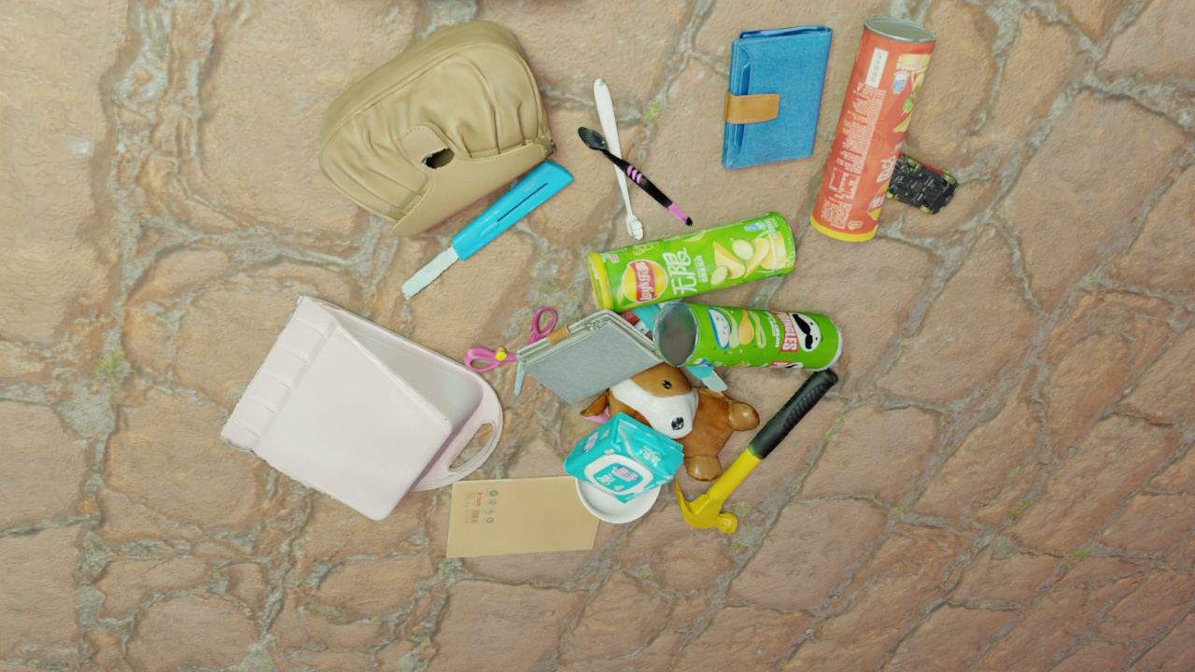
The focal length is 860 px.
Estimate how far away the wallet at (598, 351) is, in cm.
93.6
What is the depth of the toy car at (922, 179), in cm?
94.6
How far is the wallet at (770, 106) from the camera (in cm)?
84.4
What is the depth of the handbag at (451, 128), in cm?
75.9
